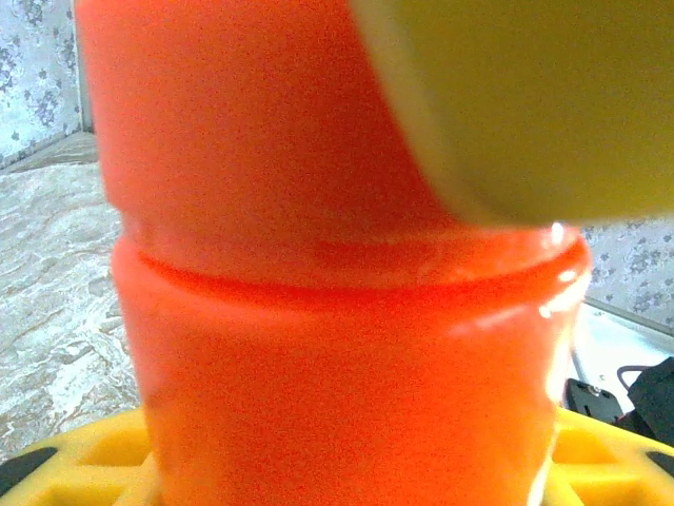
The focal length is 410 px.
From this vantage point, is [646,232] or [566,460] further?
[646,232]

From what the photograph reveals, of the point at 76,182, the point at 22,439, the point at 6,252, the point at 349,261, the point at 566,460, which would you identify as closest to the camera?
the point at 349,261

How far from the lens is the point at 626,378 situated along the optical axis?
57.8cm

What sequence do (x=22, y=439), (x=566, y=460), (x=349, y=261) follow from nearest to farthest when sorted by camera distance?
(x=349, y=261), (x=566, y=460), (x=22, y=439)

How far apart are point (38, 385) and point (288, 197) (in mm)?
379

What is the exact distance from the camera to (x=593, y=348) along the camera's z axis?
1.971 ft

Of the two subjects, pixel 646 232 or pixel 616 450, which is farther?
pixel 646 232

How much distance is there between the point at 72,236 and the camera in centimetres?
44.4

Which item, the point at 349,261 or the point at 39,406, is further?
the point at 39,406

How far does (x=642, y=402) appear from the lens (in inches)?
15.48

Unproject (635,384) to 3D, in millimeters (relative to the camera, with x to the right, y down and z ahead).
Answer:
(291, 129, 405)

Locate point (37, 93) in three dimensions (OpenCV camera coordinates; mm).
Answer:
(-393, -207, 527)

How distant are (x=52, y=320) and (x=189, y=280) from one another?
40.0cm

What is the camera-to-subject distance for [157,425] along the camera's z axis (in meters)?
0.057

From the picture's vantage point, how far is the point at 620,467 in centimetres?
6.1

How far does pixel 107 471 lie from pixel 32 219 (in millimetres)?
493

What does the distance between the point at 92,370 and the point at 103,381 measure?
0.57 inches

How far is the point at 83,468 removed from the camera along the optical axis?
0.060 metres

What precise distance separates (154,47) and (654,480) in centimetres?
8.4

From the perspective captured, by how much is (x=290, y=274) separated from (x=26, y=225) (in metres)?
0.512

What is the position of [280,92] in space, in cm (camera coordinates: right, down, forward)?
(-0.6, -1.6, 4.0)

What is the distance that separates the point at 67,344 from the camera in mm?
353

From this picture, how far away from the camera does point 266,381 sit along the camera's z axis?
0.154ft
